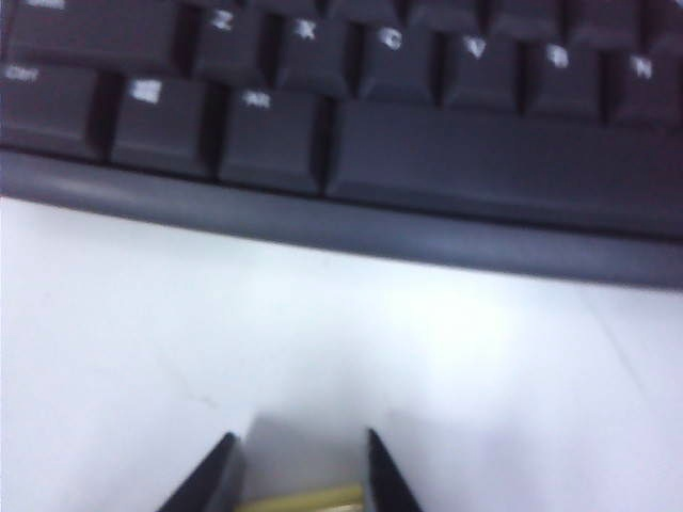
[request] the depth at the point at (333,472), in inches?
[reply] It's about 3.9 inches away.
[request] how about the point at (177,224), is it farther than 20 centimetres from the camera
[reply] nope
